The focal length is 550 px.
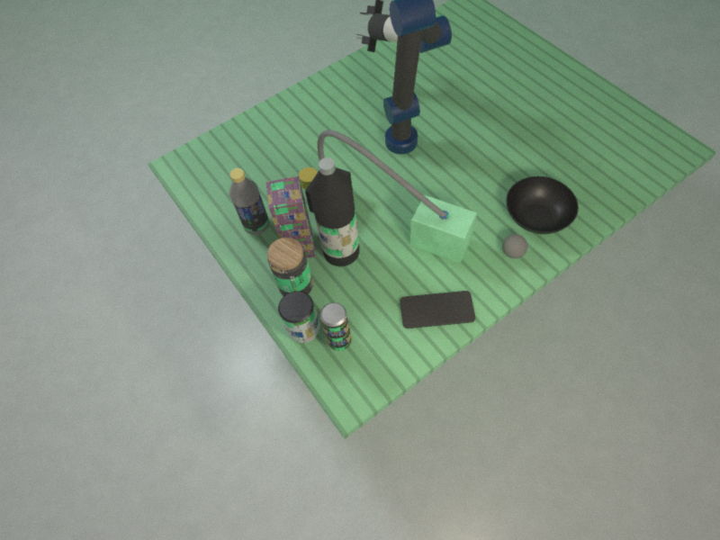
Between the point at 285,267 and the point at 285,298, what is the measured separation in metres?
0.063

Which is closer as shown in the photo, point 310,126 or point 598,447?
point 310,126

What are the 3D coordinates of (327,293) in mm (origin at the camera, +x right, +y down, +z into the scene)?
(-75, 55, 1252)

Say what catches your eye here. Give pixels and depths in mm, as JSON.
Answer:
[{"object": "bowl", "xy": [542, 204], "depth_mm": 1335}, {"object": "can", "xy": [336, 326], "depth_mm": 1068}, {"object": "jar", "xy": [290, 266], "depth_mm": 1126}, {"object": "box", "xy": [291, 212], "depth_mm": 1144}]

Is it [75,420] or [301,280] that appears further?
[75,420]

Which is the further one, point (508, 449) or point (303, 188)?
point (508, 449)

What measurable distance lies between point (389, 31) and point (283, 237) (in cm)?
58.6

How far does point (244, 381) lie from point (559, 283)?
1.227 m

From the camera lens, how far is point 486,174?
1399 mm

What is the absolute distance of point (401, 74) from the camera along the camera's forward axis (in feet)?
3.992

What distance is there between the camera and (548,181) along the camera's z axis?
131.9 centimetres

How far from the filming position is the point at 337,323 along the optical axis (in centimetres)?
106.6

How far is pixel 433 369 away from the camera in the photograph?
1159 mm

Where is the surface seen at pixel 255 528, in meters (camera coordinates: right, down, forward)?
(-0.328, 0.810, 1.712)

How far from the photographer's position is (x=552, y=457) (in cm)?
176.4

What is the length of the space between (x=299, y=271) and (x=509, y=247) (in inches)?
18.68

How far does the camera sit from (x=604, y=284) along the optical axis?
2.063 meters

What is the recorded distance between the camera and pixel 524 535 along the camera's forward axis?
5.435 ft
